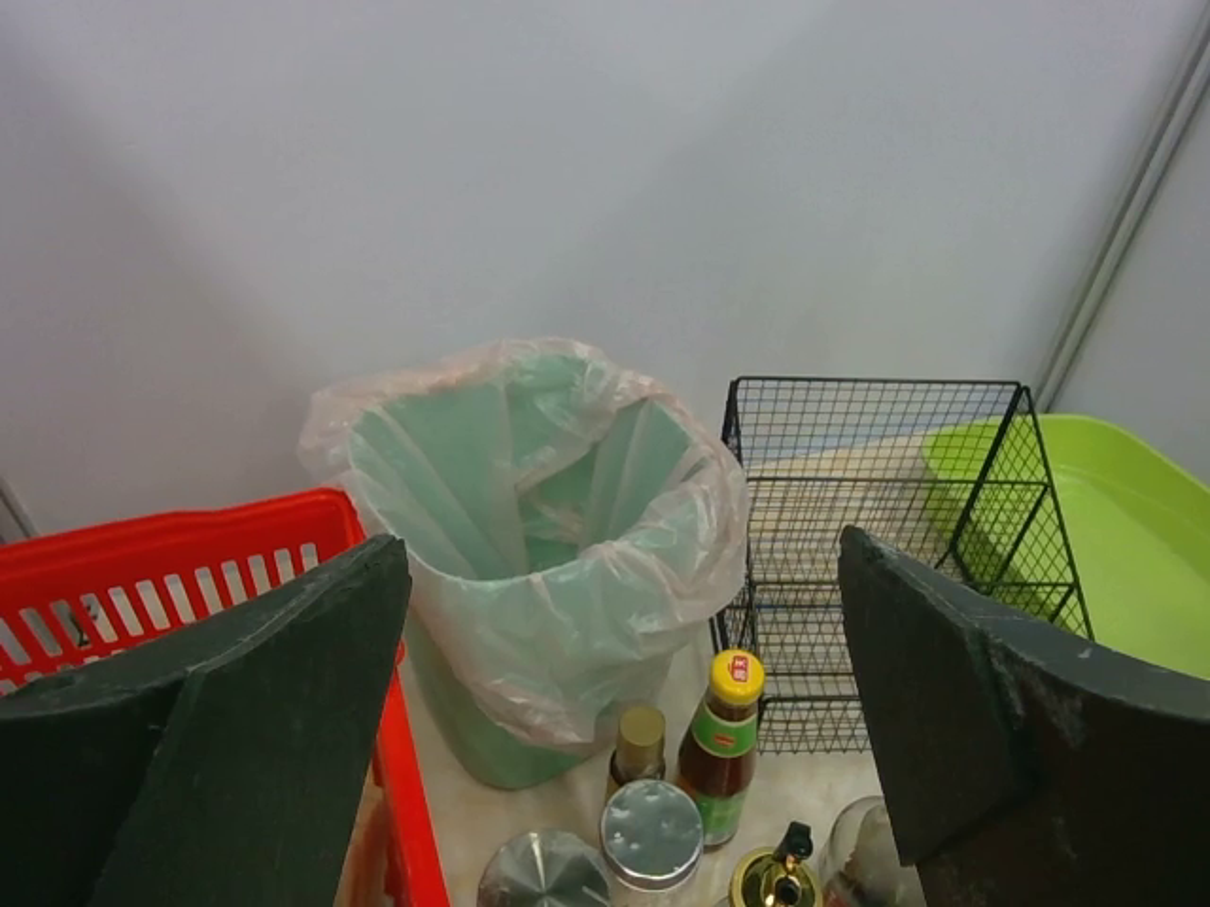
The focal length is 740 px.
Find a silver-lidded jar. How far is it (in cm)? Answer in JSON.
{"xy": [649, 821], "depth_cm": 41.0}
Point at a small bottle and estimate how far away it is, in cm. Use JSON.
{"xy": [715, 770], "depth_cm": 47.4}
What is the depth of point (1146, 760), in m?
0.060
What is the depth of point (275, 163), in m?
0.555
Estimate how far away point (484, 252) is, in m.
0.654
